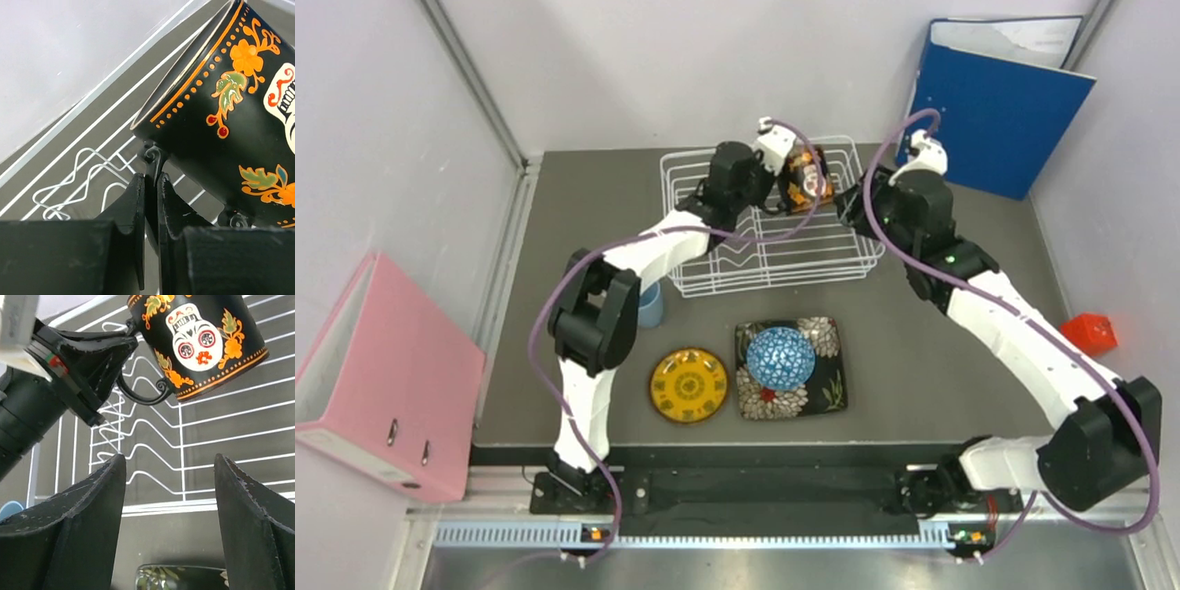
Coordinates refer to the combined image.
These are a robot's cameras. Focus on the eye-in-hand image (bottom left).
If the gripper were to line up with the mug at (197, 321), would it shift left or right?
A. left B. right
-> B. right
how far away is the mug at (197, 321) from the camera in this shot
A. 13.8 cm B. 26.1 cm C. 93.0 cm D. 49.2 cm
-> B. 26.1 cm
